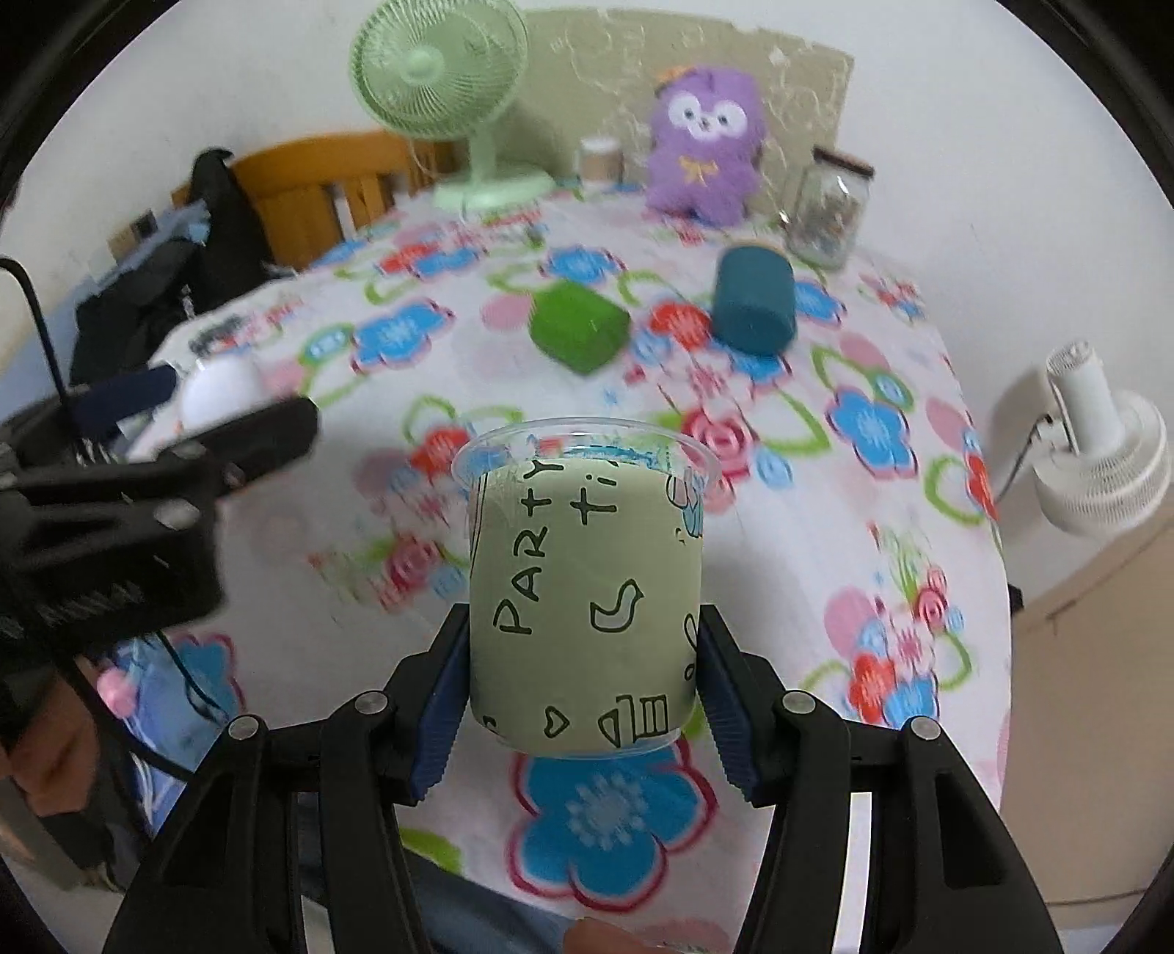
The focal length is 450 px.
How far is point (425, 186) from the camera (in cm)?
57.5
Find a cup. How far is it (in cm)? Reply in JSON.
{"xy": [585, 511], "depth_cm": 9.5}
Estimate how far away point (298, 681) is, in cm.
17.8
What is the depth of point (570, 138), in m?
0.499
